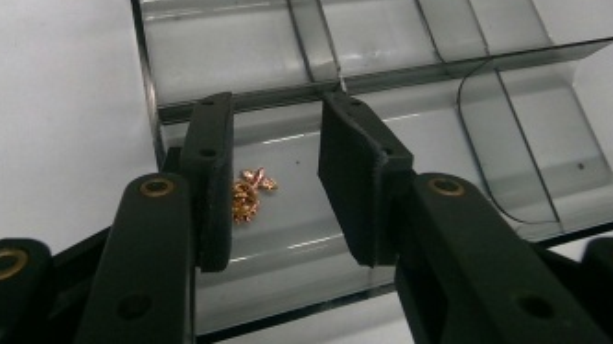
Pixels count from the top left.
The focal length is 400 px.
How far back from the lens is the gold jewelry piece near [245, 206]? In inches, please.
5.4in.
